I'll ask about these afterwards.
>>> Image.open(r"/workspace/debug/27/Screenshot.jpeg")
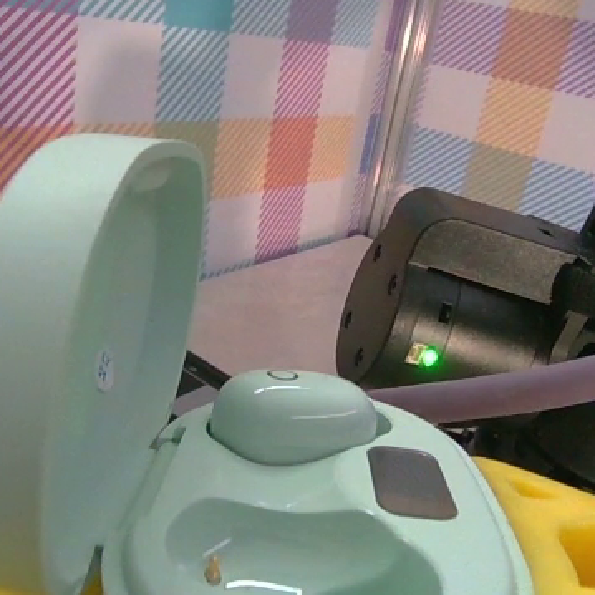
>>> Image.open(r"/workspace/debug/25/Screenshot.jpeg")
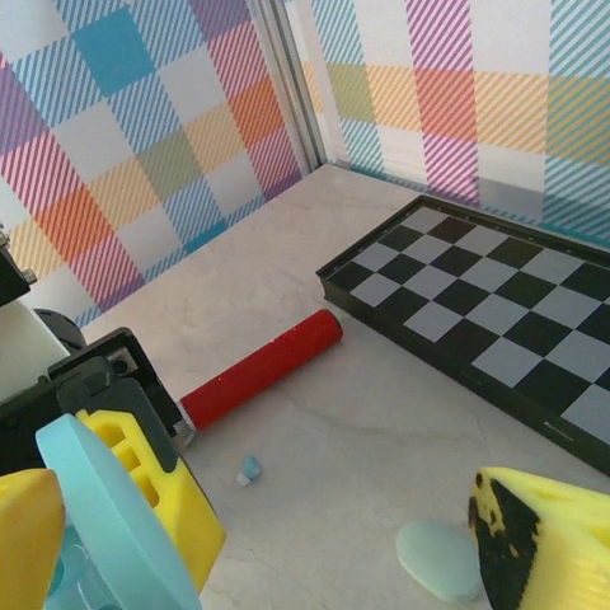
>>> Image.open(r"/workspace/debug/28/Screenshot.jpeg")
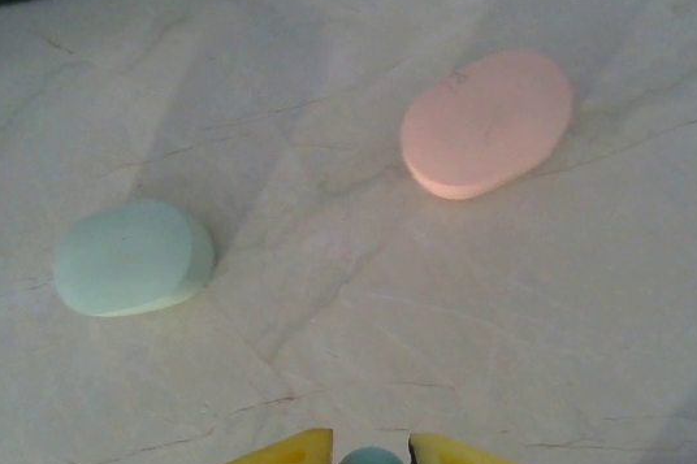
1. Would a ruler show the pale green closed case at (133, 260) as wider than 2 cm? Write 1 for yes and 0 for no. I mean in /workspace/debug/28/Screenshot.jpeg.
1
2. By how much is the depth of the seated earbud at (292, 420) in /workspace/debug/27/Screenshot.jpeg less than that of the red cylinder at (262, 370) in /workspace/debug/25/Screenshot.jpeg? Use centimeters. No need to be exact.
44
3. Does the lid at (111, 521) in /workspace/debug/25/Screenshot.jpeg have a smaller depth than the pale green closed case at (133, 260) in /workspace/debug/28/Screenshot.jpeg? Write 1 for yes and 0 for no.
1
